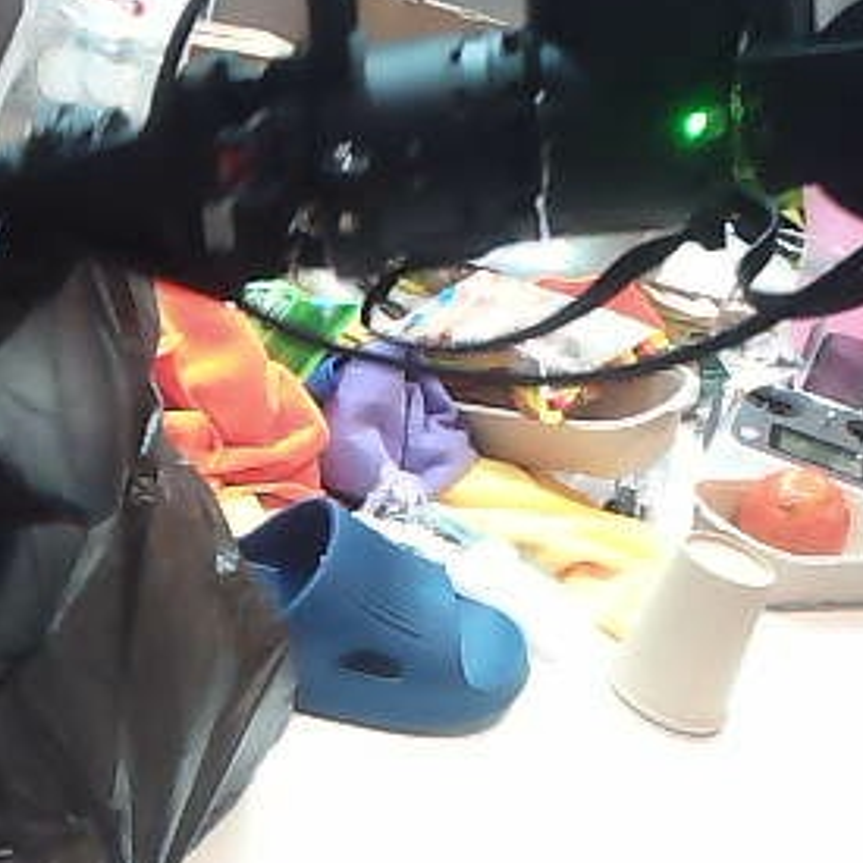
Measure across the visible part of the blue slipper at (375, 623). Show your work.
True span ~ 10.6 cm
Endpoints: (315, 718), (420, 554)
Apparent span = sqrt((420 - 315)**2 + (718 - 554)**2) = 195 px
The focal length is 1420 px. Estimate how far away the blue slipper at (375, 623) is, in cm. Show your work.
Depth = focal length * true span / apparent span = 1420 * 10.6 / 195 = 77.2 cm
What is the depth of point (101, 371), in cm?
42.3
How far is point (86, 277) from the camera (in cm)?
41.0
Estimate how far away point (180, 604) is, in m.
0.48
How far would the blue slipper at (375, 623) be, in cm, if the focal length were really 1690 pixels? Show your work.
Depth = focal length * true span / apparent span = 1690 * 10.6 / 195 = 91.9 cm
